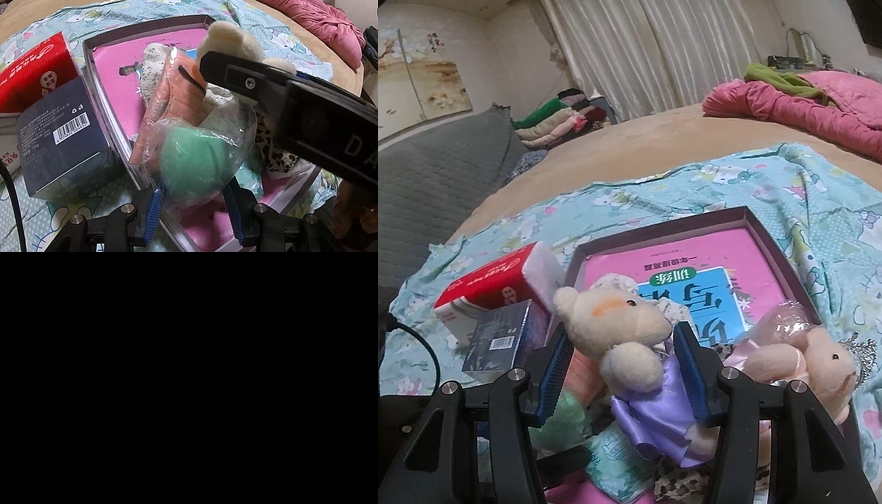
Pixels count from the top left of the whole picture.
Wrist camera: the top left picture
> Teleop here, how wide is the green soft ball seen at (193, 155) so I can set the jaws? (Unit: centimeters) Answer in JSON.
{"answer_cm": 3.5}
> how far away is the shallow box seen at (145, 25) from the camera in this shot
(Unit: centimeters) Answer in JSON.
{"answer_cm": 23.3}
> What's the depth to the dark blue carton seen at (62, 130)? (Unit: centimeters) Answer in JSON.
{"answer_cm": 9.4}
